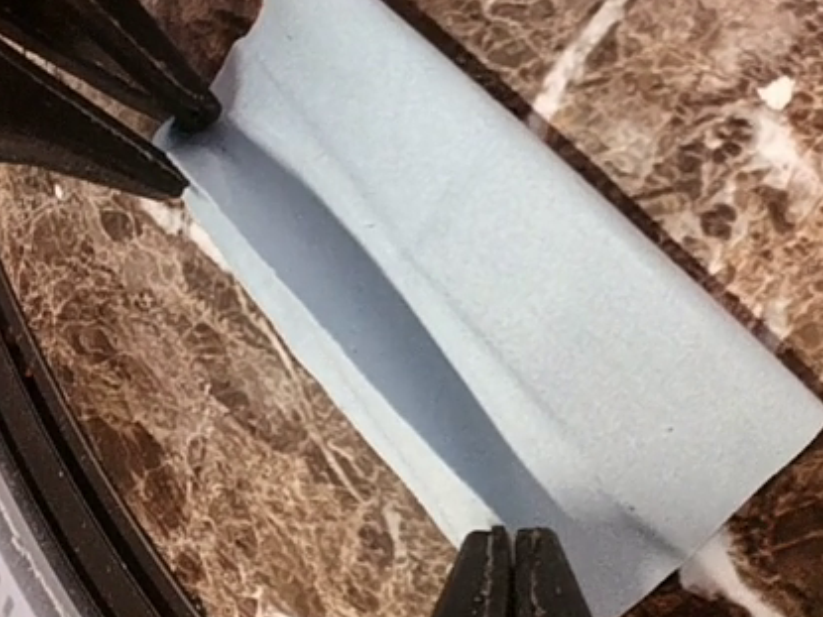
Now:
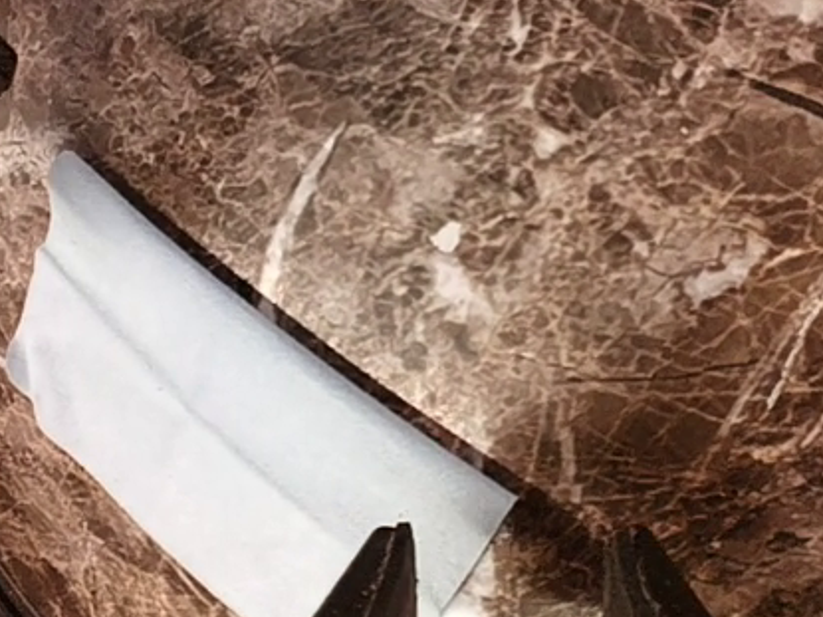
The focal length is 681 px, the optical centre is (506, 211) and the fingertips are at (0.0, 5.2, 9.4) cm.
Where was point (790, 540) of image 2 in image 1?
out of view
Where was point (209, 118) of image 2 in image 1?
out of view
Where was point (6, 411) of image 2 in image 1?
[128, 245]
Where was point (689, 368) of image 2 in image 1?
out of view
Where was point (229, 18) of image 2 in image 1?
out of view
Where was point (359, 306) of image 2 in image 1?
[659, 155]
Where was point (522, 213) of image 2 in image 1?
out of view
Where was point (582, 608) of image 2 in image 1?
out of view
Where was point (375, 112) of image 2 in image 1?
out of view
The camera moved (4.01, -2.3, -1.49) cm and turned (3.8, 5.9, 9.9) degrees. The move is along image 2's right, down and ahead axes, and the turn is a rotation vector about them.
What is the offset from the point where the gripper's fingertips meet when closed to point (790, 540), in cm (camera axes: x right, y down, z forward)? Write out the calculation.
Match in image 1: out of view, so can't triangulate
Depth by eye ~ 10.1 cm
Right of the camera ~ 4.9 cm
Down from the camera ~ 5.7 cm
Offset = (right, down, depth) - fingertips = (4.9, 5.7, 10.1) - (0.0, 5.2, 9.4) = (4.9, 0.5, 0.7) cm
Would the fingertips close on that exact spot? maybe
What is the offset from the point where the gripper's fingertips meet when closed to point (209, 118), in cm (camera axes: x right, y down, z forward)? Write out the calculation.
Match in image 1: out of view, so can't triangulate
Depth by eye ~ 13.9 cm
Right of the camera ~ -6.5 cm
Down from the camera ~ -2.1 cm
Offset = (right, down, depth) - fingertips = (-6.5, -2.1, 13.9) - (0.0, 5.2, 9.4) = (-6.5, -7.3, 4.5) cm
Would the fingertips close on that exact spot? no
